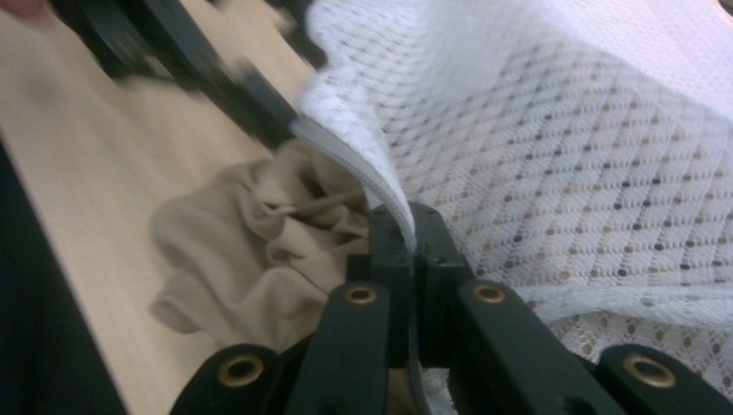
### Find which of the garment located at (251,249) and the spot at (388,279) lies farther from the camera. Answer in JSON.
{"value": "garment located at (251,249)"}

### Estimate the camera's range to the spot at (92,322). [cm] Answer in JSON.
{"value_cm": 17.2}

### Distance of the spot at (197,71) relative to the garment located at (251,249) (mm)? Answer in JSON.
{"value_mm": 82}

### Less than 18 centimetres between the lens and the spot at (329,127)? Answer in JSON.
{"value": true}

